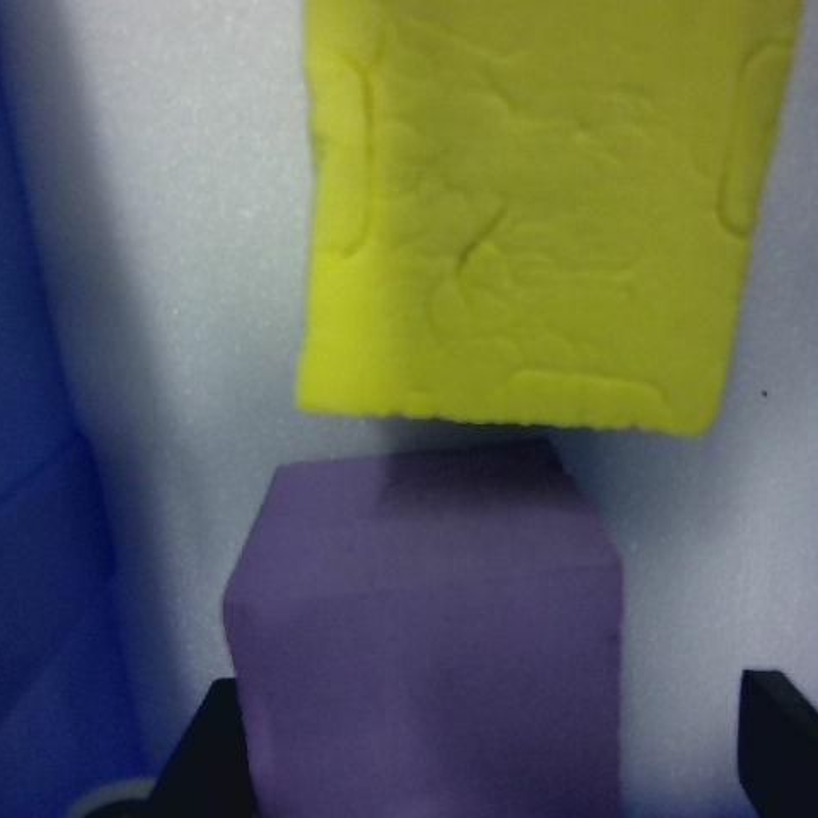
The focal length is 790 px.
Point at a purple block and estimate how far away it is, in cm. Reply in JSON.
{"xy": [423, 600], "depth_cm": 11.4}
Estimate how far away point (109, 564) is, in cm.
17.3
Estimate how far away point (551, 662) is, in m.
0.117
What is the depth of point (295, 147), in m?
0.153
